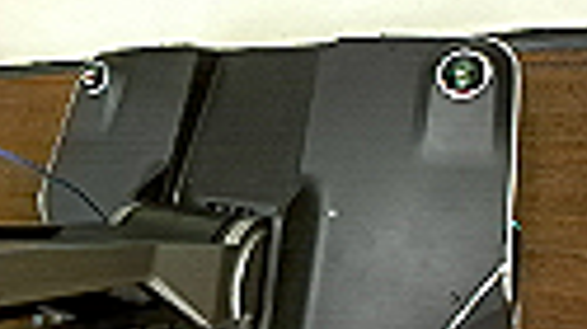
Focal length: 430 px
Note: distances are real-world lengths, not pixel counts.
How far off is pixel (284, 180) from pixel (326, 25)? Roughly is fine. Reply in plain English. They're about 433 mm apart.
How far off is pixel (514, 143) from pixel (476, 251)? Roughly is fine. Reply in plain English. They're about 116 mm apart.
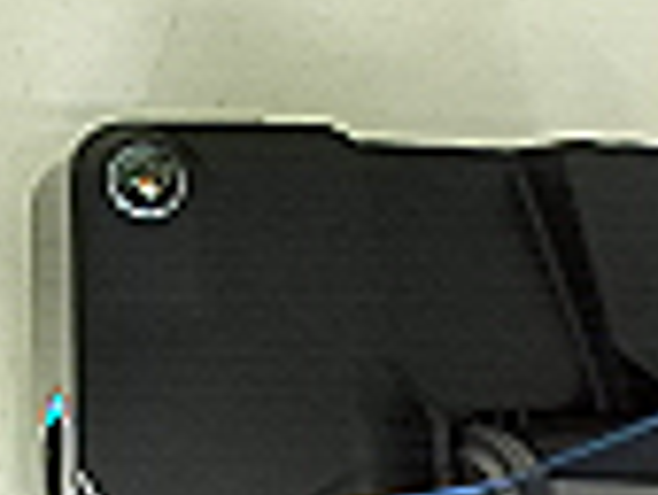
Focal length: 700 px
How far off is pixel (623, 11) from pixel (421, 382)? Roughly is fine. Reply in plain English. They're about 837 mm apart.
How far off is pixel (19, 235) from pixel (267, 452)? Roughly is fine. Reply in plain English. They're about 412 mm apart.
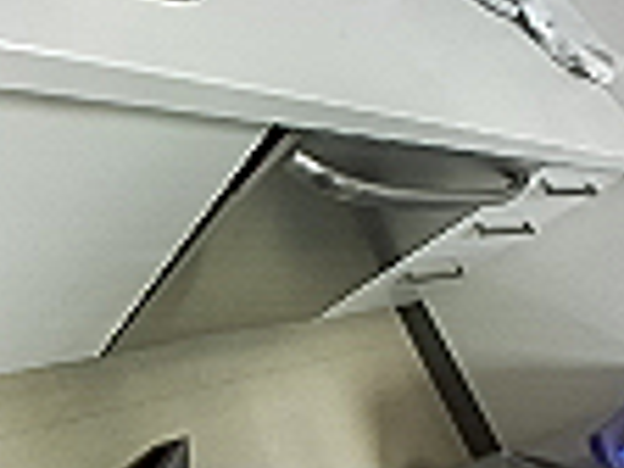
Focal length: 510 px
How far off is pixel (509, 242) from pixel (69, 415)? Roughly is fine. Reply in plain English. They're about 1204 mm apart.
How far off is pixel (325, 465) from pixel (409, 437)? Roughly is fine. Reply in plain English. They're about 351 mm apart.
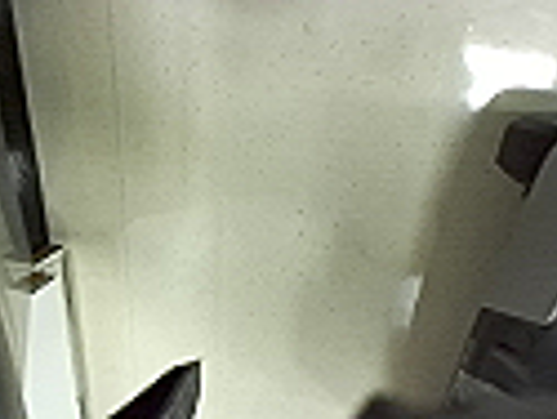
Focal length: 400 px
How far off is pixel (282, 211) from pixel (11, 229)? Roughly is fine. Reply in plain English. They're about 550 mm apart.
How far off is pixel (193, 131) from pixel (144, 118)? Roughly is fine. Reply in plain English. They're about 114 mm apart.
